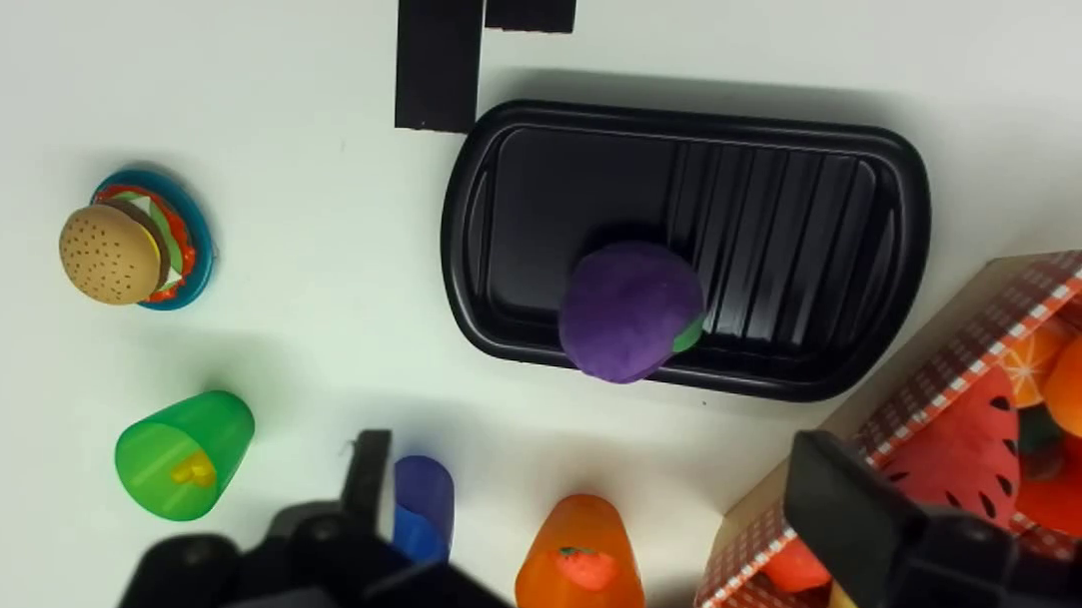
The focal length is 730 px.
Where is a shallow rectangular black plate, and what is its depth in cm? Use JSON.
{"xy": [582, 180], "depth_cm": 43.3}
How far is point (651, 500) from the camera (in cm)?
50.4
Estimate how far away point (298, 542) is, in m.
0.113
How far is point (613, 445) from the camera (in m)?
0.495
